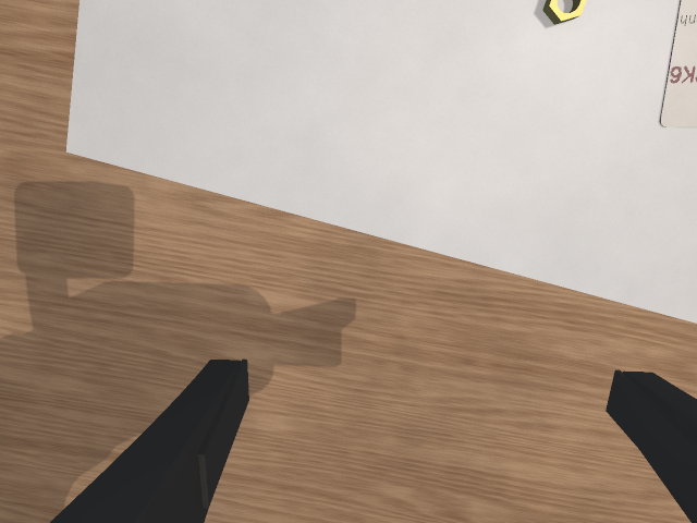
What's the 3D distance pixel (x=374, y=413) to the nut at (x=562, y=16)? Answer: It's about 19.4 cm.
How far away does pixel (x=35, y=58) sit from the point where this was shot? Answer: Roughly 18.7 cm.
Of the nut at (x=562, y=16) and pixel (x=459, y=316), which one is farther from the camera? Answer: Farther: pixel (x=459, y=316)
